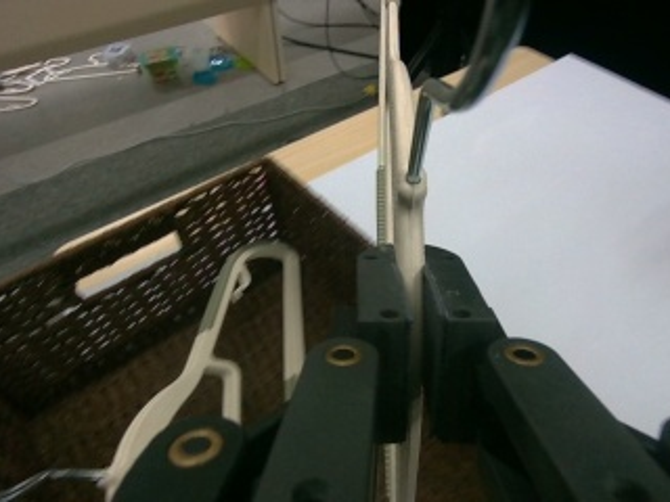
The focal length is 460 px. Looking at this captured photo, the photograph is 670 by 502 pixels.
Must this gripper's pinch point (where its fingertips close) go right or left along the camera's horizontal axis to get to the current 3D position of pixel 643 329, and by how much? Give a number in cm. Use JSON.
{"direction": "right", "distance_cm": 26.0}

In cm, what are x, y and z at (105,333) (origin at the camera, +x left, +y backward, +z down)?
(18.0, -37.1, 6.5)

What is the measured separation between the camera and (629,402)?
1.142 feet

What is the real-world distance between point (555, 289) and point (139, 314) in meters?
0.372

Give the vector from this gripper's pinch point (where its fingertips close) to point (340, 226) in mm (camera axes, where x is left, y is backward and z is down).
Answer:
(14, -215, -25)

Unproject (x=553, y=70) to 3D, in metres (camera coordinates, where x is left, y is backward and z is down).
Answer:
(-0.333, -0.666, -0.276)

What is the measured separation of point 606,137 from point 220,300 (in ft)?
1.704

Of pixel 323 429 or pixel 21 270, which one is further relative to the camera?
pixel 21 270

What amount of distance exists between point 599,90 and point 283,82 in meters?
1.467

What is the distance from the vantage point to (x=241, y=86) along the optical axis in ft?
6.160

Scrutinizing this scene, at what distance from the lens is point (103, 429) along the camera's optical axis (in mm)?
348

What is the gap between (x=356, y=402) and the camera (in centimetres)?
6.2

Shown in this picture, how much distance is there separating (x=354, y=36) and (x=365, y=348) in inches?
90.05

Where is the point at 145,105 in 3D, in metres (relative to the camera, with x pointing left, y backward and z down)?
(0.733, -1.817, -0.566)

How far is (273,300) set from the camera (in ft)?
1.364

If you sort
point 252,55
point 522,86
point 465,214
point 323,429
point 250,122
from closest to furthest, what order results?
point 323,429
point 465,214
point 522,86
point 250,122
point 252,55

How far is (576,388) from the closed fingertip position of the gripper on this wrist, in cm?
5.5

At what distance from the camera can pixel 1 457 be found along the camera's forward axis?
0.288m

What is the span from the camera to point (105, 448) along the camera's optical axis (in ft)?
1.110

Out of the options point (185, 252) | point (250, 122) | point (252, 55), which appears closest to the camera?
point (185, 252)

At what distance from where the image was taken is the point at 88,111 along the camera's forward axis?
180.1cm

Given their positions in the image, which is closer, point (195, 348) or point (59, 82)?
point (195, 348)

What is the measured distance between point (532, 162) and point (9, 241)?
1454 mm

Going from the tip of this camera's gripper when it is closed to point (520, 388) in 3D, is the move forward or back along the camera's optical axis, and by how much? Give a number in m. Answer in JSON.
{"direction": "back", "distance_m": 0.050}

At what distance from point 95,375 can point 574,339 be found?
40.4cm

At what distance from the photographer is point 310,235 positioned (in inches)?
14.92

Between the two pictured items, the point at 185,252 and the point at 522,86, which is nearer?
the point at 185,252
